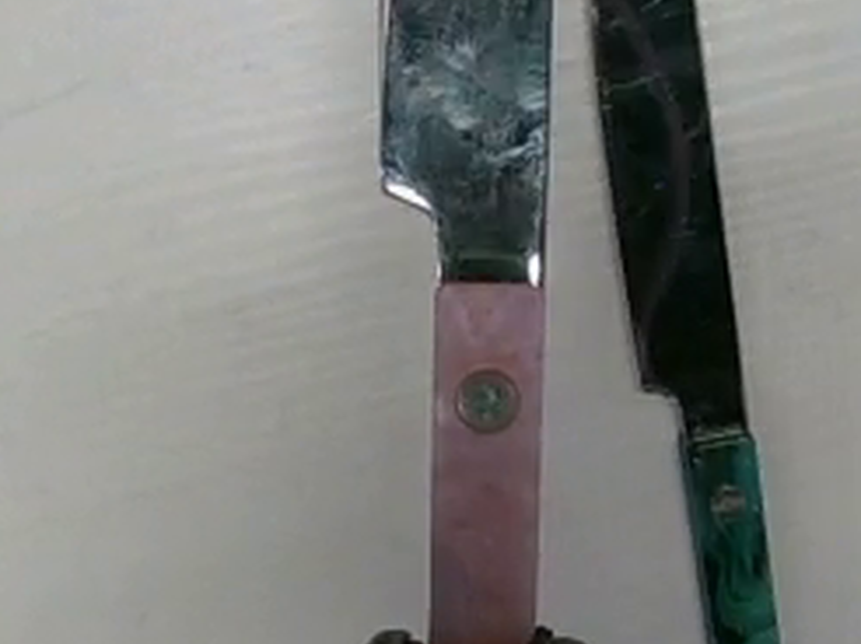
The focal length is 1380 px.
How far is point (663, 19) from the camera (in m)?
0.210
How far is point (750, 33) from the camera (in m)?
0.212
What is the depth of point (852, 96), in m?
0.217
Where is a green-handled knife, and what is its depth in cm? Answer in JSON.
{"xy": [649, 113], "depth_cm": 21.5}
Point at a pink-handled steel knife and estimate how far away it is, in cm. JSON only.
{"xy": [488, 411], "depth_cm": 14.0}
